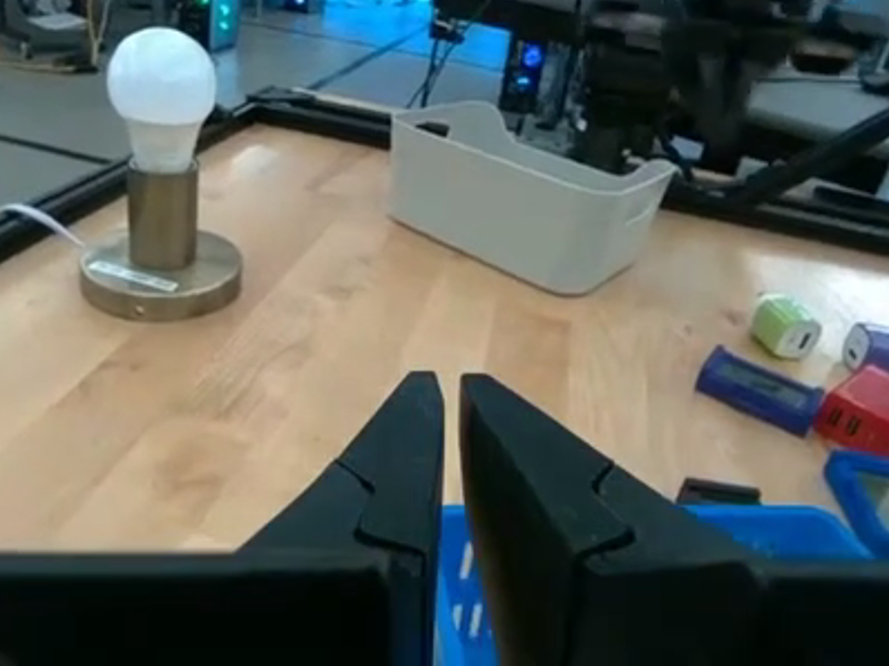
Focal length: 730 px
Before I do anything, I need to know how wide the lamp bulb at 159,65 is. (Unit: inches)
around 2.2 inches
So how far away from us is the lamp bulb at 159,65 in this picture? (Unit: inches)
around 15.1 inches
Need depth of the red block at 878,412 from the camera. (Unit: inches)
around 14.8 inches
